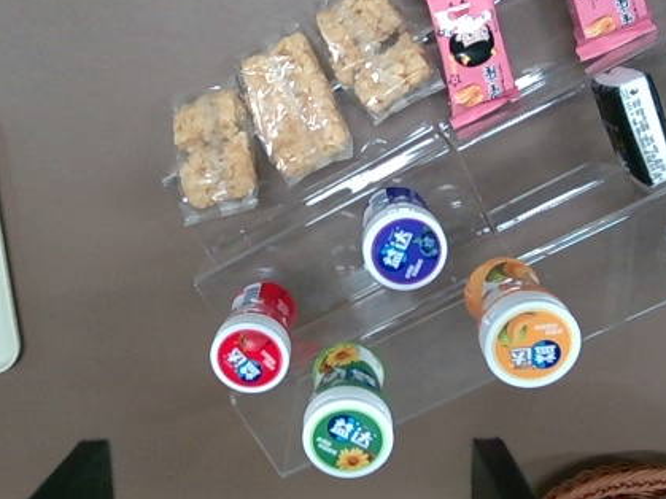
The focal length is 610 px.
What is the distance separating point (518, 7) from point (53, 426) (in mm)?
611

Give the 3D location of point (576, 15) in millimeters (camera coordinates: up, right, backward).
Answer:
(179, 185, -458)

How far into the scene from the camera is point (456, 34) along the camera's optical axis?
1.494 ft

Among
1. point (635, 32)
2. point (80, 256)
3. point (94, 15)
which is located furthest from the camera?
point (80, 256)

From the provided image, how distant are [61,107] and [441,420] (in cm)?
47.3

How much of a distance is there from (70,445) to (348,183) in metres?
0.409

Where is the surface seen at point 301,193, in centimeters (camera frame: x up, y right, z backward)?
(5.1, -2.9, -55.6)

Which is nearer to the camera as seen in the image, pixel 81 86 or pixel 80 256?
pixel 81 86

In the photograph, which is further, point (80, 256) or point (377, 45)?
point (80, 256)

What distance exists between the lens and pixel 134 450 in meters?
0.650

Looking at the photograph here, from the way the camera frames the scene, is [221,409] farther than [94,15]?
Yes

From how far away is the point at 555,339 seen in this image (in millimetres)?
345

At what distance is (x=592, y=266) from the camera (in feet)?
1.613

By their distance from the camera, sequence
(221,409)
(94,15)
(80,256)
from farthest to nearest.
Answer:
1. (221,409)
2. (80,256)
3. (94,15)

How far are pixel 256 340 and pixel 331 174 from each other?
0.624 ft

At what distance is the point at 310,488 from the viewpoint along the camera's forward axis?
0.657m

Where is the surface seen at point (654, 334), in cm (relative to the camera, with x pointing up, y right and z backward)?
(-8.2, 31.1, -59.2)

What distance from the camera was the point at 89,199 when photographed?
1.875ft

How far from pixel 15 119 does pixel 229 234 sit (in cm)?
22.0

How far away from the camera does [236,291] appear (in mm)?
587

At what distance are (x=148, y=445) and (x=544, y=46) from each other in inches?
21.61

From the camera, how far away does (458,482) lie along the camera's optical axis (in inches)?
25.55

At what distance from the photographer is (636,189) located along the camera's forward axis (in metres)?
0.438
